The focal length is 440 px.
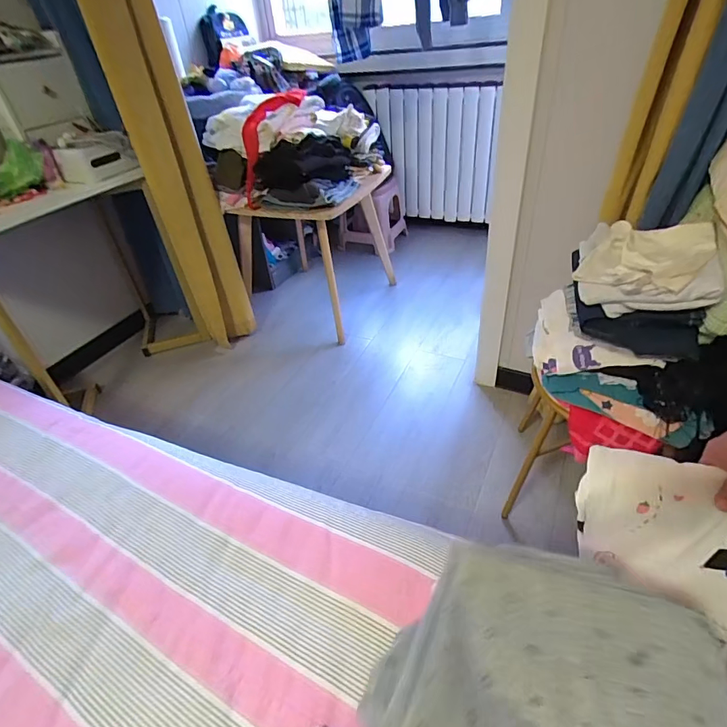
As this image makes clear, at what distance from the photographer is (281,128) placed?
1441mm

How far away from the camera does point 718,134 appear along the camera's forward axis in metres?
0.853

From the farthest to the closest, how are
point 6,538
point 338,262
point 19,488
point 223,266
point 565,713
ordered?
point 338,262 > point 223,266 > point 19,488 > point 6,538 > point 565,713

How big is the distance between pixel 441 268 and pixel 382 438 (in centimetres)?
122.5

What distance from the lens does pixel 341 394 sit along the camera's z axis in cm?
157.8

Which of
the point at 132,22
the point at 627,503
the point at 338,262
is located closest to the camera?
the point at 627,503

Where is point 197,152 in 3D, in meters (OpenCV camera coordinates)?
(-0.569, -0.725, 1.509)

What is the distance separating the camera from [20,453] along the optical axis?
2.511 ft

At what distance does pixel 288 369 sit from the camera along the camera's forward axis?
5.645 ft

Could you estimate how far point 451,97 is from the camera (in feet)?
7.401

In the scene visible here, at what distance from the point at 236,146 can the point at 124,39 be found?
41.3cm

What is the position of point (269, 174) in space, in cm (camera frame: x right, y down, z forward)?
(-32.5, -65.2, 151.7)

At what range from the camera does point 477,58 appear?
2090mm

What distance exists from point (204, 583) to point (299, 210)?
1265 millimetres

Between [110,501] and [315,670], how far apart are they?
16.11 inches

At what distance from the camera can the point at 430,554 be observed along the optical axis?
0.553 metres

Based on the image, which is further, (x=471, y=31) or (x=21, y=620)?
(x=471, y=31)

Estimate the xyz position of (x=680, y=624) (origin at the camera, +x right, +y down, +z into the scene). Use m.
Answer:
(0.264, 0.218, 0.366)

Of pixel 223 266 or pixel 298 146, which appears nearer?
pixel 298 146

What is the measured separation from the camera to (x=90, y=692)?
46.7 centimetres

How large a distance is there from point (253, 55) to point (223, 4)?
0.544 m

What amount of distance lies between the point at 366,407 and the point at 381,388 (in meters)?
0.110
